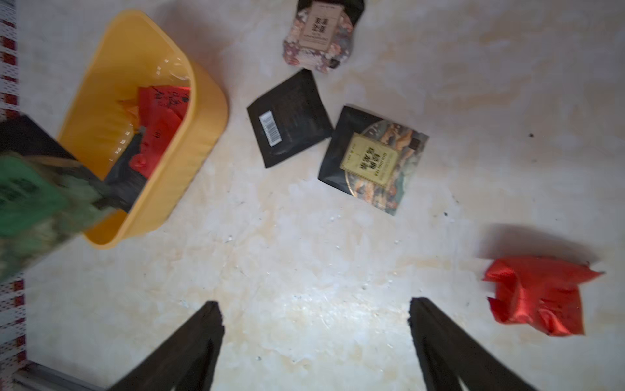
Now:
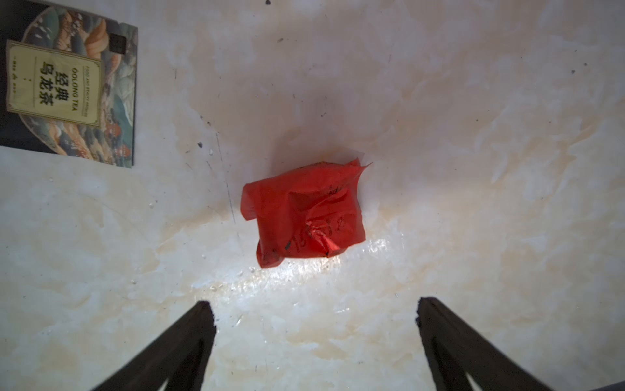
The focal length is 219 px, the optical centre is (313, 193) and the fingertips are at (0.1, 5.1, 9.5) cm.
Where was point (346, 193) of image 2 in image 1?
[576, 289]
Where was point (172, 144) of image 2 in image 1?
[425, 208]
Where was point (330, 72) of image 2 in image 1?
[573, 189]
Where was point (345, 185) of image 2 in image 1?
[576, 283]
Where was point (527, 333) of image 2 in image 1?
out of view
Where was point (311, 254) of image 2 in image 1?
[536, 327]
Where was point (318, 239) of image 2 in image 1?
[545, 317]
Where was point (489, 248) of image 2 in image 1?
out of view
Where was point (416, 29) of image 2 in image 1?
out of view
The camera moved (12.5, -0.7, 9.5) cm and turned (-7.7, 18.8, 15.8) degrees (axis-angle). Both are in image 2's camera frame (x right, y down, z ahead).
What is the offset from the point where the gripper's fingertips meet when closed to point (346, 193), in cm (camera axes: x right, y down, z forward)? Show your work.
In image 1: (576, 289)
Lens distortion: small
Corrected for the turn = (576, 289) rotated by (7.7, -18.8, -15.8) degrees = (451, 191)
Disparity in x = 451 − 346 = 105 px
Pixels from centre = 451 − 313 = 138 px
Depth = (focal length × move right − pixels from centre × move ahead) / disparity = (219 × 12.5 − 138 × 9.5) / 105 = (2737.5 − 1311) / 105 = 1426.5 / 105 = 13.6 cm
Right of the camera = (x − centre x) × depth / focal length = (346 − 313) × 13.6 / 219 = 2.0 cm
Down from the camera = (y − centre y) × depth / focal length = (193 − 193) × 13.6 / 219 = 0.0 cm
From the fingertips = (right, down, depth) − fingertips = (2.0, 0.0, 13.6) − (0.1, 5.1, 9.5) = (1.9, -5.1, 4.1) cm
Would the fingertips close on that exact spot? no
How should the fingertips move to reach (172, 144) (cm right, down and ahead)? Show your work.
In image 1: (425, 208)
Lens distortion: small
Corrected for the turn = (425, 208) rotated by (7.7, -18.8, -15.8) degrees = (342, 160)
Disparity in x = 342 − 172 = 170 px
Pixels from centre = 342 − 313 = 29 px
Depth = (focal length × move right − pixels from centre × move ahead) / disparity = (219 × 12.5 − 29 × 9.5) / 170 = (2737.5 − 275.5) / 170 = 2462 / 170 = 14.5 cm
Right of the camera ≈ -9.4 cm
Down from the camera ≈ -3.0 cm
From the fingertips = (right, down, depth) − fingertips = (-9.4, -3.0, 14.5) − (0.1, 5.1, 9.5) = (-9.5, -8.1, 5.0) cm
Would the fingertips close on that exact spot? no
